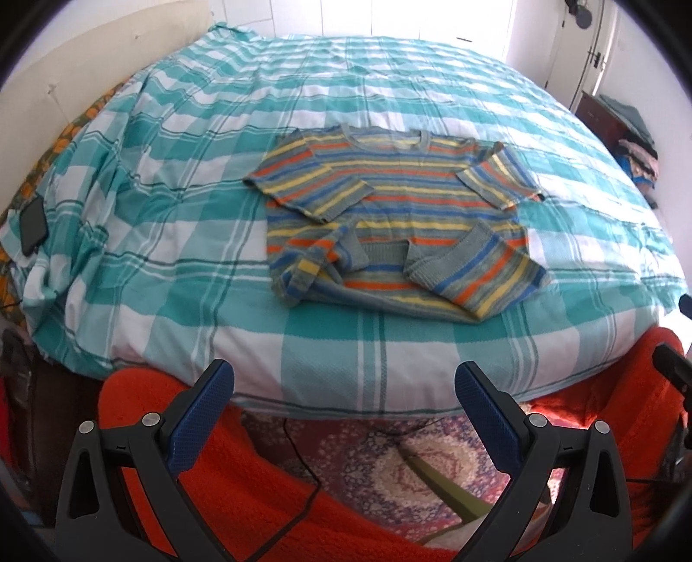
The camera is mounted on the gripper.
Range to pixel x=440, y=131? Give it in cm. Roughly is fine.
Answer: 46
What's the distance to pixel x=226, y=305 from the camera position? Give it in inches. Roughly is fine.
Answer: 11
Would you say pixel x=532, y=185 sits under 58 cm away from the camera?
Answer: yep
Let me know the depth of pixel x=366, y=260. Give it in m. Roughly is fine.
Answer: 0.30
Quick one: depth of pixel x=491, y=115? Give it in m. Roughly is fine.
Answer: 0.50
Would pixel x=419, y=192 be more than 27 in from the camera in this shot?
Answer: nope
